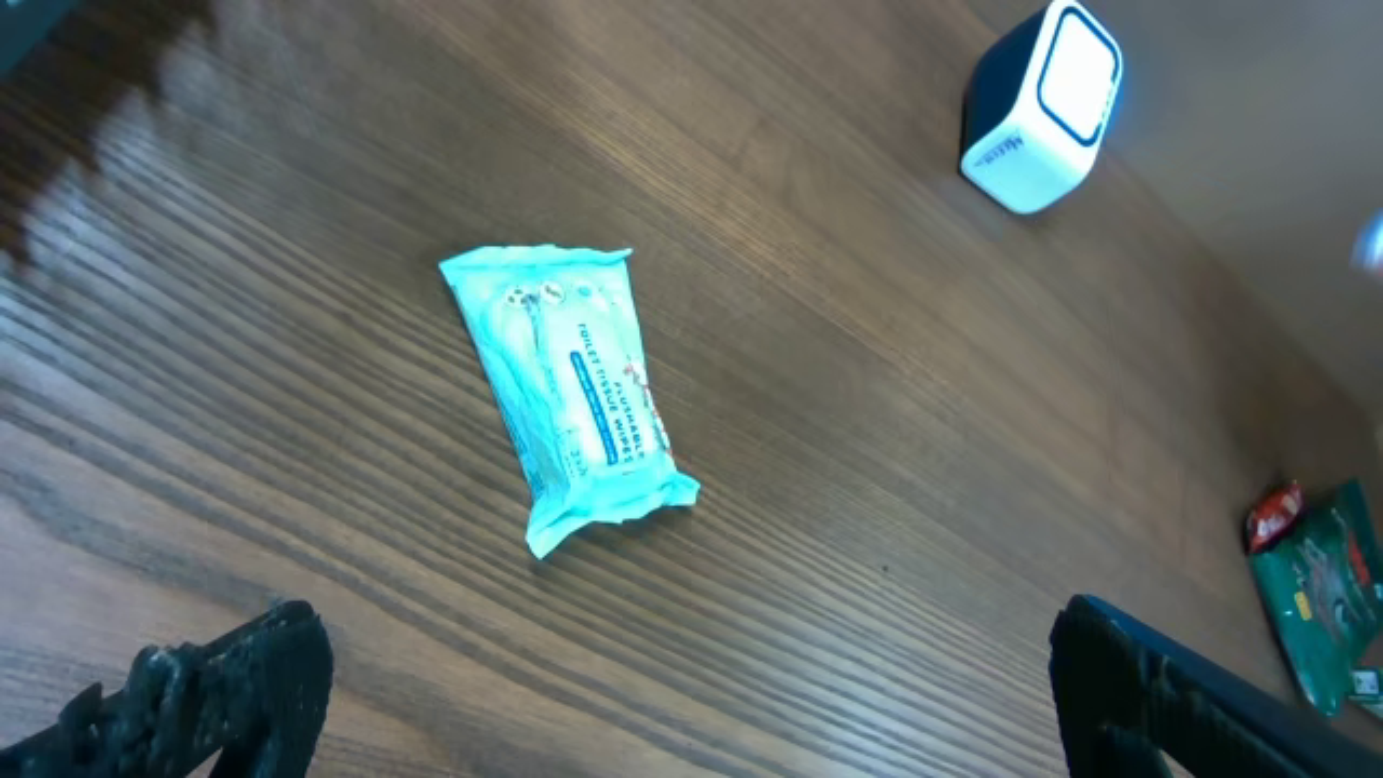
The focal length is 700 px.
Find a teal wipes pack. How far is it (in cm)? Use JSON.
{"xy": [545, 299], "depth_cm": 28.4}
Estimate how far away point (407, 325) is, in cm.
28.1
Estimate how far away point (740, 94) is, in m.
0.419
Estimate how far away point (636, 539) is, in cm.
31.0
